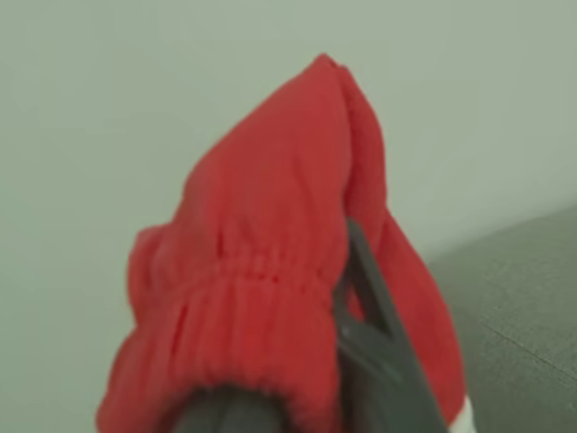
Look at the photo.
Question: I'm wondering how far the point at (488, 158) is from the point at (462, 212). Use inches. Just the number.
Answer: 2.7

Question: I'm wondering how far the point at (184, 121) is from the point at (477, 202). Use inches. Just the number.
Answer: 15.4

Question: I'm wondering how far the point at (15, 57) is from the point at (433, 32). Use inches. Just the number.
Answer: 15.4

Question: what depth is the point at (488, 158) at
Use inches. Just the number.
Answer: 29.8

